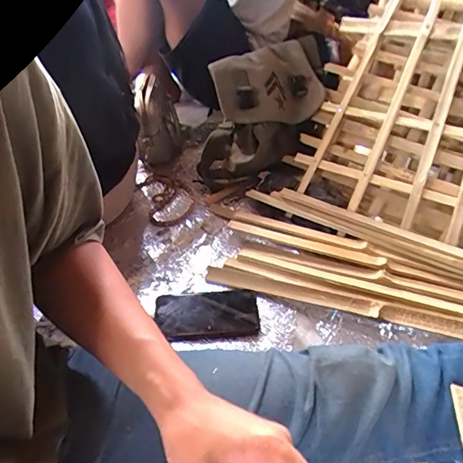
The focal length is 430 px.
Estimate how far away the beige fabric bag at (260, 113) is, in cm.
88.4
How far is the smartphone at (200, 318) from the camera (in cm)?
67.0
